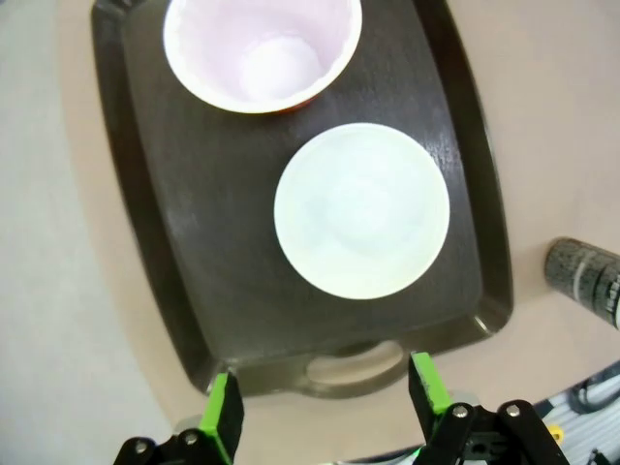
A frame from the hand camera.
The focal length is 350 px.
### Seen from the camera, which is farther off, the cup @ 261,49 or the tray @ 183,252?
The tray

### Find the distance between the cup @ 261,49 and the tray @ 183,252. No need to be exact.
7 inches

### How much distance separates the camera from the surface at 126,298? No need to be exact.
11 inches

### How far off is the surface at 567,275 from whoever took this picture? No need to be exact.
10 inches

